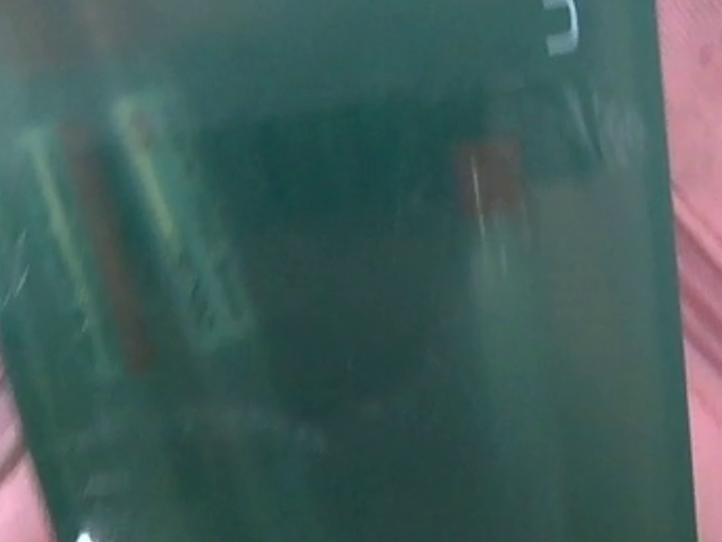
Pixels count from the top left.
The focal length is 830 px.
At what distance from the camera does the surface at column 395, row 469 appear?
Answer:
Around 86 millimetres.
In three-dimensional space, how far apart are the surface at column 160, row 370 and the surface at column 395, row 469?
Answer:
Somewhere around 27 millimetres.
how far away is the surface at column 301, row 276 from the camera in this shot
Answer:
Looks like 82 millimetres.
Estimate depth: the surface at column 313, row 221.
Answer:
Maybe 81 millimetres.
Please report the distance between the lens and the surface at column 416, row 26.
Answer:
I'd say 79 millimetres.
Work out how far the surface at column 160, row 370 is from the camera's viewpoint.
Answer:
Close to 83 millimetres.
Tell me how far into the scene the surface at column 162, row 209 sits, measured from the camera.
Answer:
That's 80 millimetres.
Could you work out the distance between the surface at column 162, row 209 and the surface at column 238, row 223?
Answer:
Around 7 millimetres, point to point.
